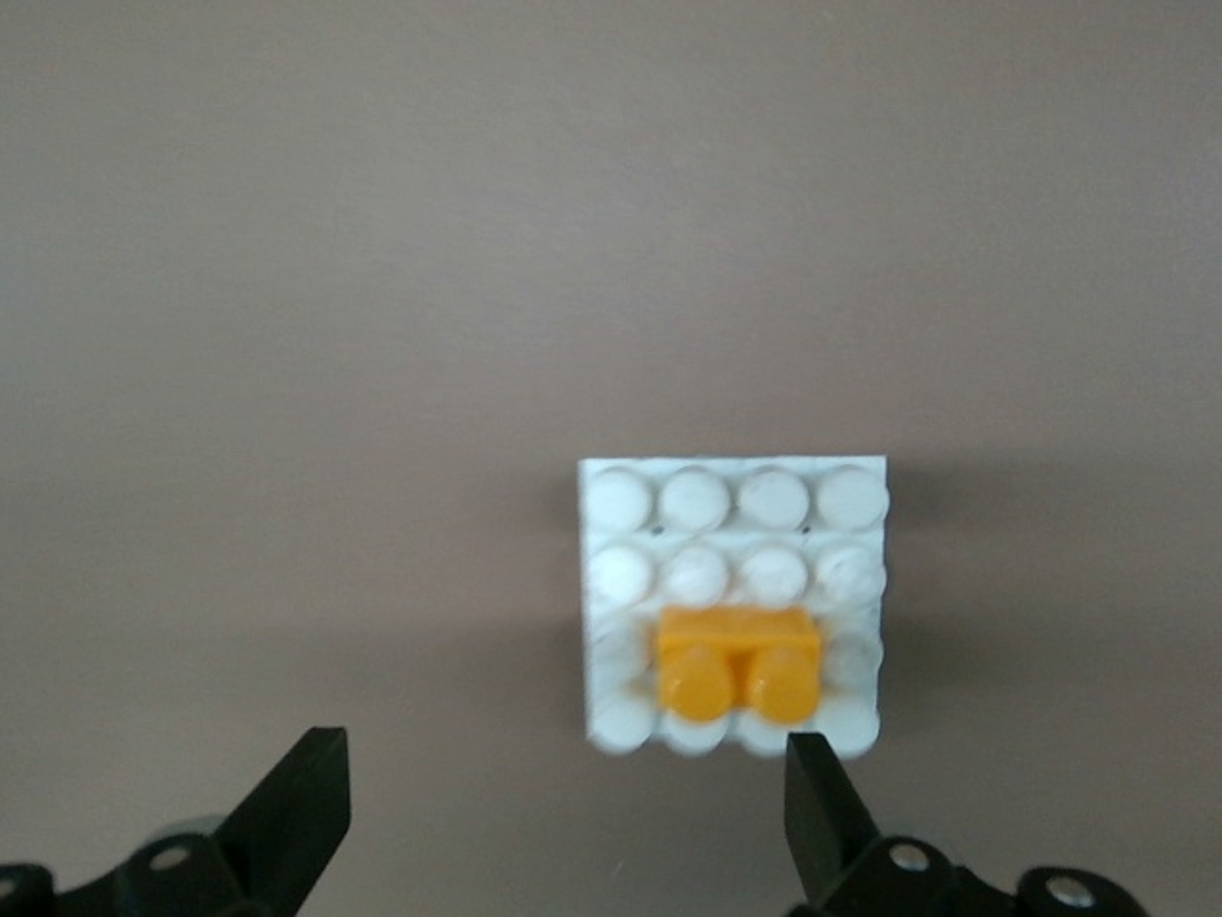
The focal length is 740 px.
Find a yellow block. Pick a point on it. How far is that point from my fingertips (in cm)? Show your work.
Where the fingertips would meet: at (570, 746), depth ≈ 16.4 cm
Yellow block: at (722, 658), depth ≈ 27.9 cm
Ahead = object depth - fingertip depth = 27.9 - 16.4 = 11.5 cm
Right of the fingertips ≈ 5.0 cm
Down from the fingertips ≈ 1.0 cm
Straight-line distance = √(ahead² + right² + down²) = √(11.5² + 5.0² + 1.0²) = 12.6 cm
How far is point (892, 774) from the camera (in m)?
0.33
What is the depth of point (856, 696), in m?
0.30
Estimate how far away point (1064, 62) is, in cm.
28.0
